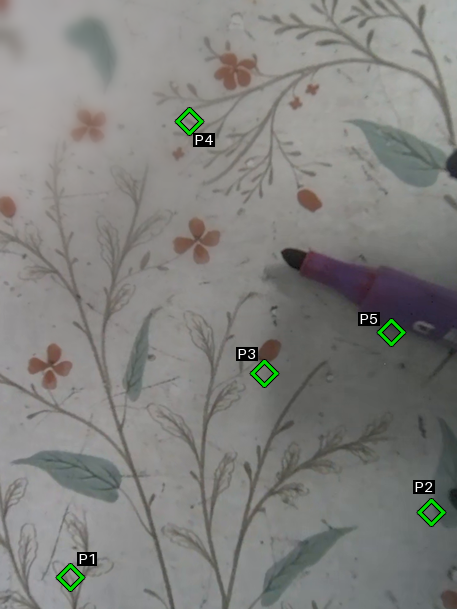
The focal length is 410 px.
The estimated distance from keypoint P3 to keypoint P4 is 0.087 m.
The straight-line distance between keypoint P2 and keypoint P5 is 0.054 m.
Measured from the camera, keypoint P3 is 0.129 m away.
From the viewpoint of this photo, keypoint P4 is 0.144 m away.
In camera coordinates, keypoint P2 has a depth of 0.117 m.
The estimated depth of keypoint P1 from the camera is 0.129 m.
